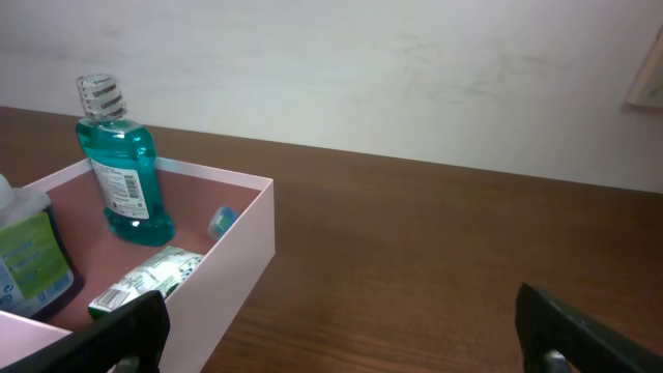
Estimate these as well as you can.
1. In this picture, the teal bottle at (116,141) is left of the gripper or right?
Left.
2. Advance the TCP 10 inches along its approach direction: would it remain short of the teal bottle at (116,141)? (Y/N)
N.
